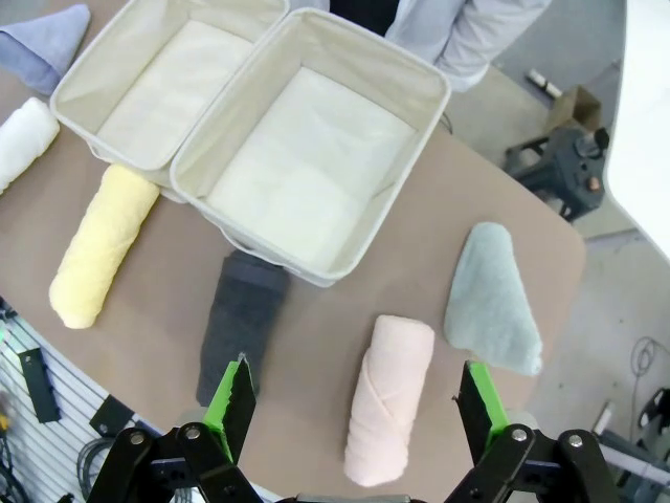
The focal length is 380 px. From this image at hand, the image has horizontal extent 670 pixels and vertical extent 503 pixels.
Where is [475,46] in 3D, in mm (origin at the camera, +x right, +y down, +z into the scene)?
(229, -349, 524)

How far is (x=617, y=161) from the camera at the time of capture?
0.603 metres

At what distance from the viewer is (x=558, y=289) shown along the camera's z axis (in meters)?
0.551

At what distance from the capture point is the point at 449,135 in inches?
21.70

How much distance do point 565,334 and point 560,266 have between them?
4.086 feet

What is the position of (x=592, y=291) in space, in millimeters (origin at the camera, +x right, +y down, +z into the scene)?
(1261, 154, 1570)

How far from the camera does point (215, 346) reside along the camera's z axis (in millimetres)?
420

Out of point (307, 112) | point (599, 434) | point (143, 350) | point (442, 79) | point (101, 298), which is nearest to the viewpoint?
point (442, 79)

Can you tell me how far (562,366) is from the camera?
151.2 centimetres

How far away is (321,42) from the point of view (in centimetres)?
44.8

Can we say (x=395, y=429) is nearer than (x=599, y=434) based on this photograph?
Yes

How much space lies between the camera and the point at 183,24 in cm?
50.6

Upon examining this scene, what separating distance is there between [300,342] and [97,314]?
0.971 feet

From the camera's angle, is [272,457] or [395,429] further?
[272,457]

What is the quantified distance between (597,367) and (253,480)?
179.7 cm

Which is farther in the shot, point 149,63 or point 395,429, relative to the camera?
point 149,63

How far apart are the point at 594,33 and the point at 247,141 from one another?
2.270 meters

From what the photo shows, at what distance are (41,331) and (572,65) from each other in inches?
90.48

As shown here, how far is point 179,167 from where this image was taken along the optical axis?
368 mm

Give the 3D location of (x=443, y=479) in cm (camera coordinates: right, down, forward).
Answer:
(16.6, 33.6, 50.1)

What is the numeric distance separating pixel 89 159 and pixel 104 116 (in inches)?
2.73

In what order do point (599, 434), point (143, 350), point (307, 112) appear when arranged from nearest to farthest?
point (143, 350) < point (307, 112) < point (599, 434)

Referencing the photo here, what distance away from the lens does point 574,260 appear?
1.839 ft
